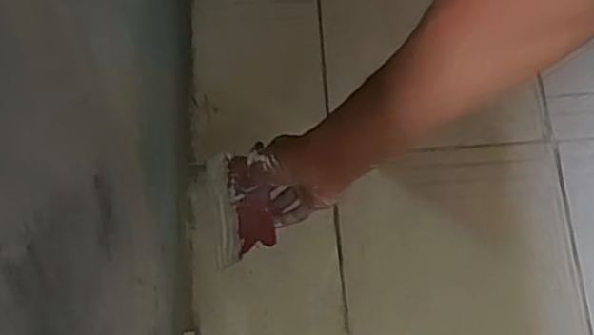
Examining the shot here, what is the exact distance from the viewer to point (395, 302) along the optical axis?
2.561 ft

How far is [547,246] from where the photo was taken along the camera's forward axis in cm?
80.1

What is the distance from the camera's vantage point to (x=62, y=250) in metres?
0.39

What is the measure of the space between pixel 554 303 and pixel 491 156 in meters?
0.21

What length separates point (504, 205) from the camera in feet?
2.68

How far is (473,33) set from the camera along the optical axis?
0.36 m

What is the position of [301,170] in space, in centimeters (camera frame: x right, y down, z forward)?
(0.4, 0.3, 52.0)

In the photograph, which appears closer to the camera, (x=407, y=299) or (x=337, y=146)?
(x=337, y=146)

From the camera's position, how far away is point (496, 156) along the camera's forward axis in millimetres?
821

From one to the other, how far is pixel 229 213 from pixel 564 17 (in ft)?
1.34

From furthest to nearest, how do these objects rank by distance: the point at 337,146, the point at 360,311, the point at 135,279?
the point at 360,311 → the point at 135,279 → the point at 337,146

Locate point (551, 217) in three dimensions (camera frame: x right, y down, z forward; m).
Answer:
(0.345, 0.068, 0.809)

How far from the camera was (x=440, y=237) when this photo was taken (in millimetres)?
809

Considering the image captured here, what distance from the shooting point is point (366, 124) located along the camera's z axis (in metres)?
0.47

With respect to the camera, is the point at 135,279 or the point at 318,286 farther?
the point at 318,286

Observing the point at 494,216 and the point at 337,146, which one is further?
the point at 494,216

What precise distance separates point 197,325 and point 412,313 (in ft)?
0.92

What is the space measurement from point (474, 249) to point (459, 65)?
48.4cm

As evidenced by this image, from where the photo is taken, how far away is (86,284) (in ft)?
1.43

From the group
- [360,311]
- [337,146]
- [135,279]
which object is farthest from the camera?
[360,311]

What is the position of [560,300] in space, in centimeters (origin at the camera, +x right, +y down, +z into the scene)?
(34.3, 17.3, 77.8)

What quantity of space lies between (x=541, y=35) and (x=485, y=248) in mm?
509

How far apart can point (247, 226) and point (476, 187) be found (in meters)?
0.36
